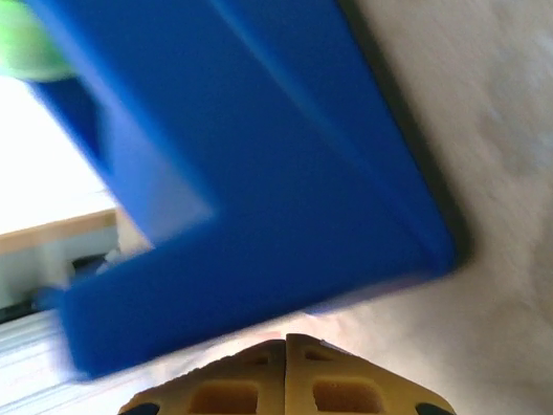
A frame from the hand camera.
Prompt: What is the distance between the dispenser at (258, 168) and the spot at (321, 0), measured point to point?
Options: 0.038 meters | 0.308 meters | 0.153 meters | 0.076 meters
Response: 0.038 meters

Prompt: Out of the dispenser at (258, 168) and the spot at (103, 159), which is closer in?
Options: the spot at (103, 159) | the dispenser at (258, 168)
Response: the dispenser at (258, 168)

Prompt: What's the range from the camera to the spot at (149, 255)?
Options: 0.058 meters | 0.027 meters | 0.124 meters
Response: 0.058 meters

Prompt: Estimate the distance between the camera and the spot at (491, 372).
Options: 0.154 meters | 0.040 meters | 0.079 meters
Response: 0.079 meters

Prompt: Can you tell how far the spot at (427, 327) is from the camera?
Options: 0.151 meters | 0.055 meters | 0.250 meters | 0.092 meters
Response: 0.092 meters

Prompt: Range to the spot at (446, 166)?
Options: 0.040 meters | 0.145 meters | 0.021 meters | 0.076 meters
Response: 0.076 meters

Prompt: How far are the spot at (491, 372) and the spot at (149, 255) from each other?
Options: 0.068 meters | 0.039 meters
Response: 0.068 meters

